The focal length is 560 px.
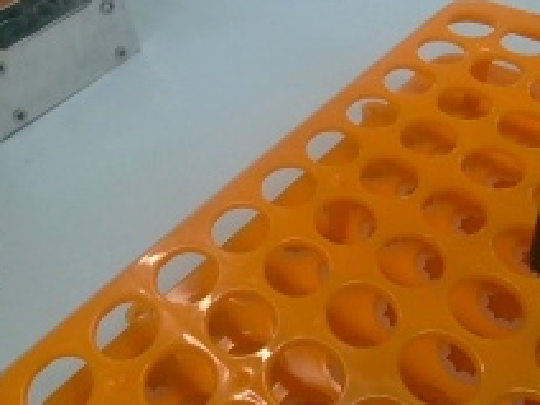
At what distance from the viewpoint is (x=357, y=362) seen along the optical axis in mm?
141

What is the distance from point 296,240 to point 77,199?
13.0 centimetres

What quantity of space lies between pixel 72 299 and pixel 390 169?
5.19 inches

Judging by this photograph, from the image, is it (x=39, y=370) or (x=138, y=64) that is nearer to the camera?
(x=39, y=370)

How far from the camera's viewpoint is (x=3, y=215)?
0.249 metres

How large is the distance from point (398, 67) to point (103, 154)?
14.7 cm

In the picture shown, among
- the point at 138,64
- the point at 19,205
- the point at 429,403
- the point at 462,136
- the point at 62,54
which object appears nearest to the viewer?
the point at 429,403

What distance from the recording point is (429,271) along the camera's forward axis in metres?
0.164

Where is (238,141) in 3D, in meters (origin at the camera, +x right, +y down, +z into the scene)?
(-0.016, -0.030, 0.269)

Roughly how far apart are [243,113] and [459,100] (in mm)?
112

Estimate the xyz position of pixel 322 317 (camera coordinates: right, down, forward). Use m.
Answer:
(0.013, 0.030, 0.150)

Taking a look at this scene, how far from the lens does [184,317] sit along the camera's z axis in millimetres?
152

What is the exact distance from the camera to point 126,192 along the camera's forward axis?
253 millimetres

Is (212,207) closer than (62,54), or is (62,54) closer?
(212,207)

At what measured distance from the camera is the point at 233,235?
17.8 centimetres

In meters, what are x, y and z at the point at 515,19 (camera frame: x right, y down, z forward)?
(0.099, -0.075, 0.230)

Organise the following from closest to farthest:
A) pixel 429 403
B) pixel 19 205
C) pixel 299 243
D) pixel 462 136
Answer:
1. pixel 429 403
2. pixel 299 243
3. pixel 462 136
4. pixel 19 205

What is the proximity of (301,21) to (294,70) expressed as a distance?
1.91 inches

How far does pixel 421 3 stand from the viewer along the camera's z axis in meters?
0.332

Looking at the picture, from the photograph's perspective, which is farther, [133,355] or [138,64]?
[138,64]

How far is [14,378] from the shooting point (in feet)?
0.473

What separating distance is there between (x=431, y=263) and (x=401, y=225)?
0.53 inches

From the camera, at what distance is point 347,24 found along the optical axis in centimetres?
32.7
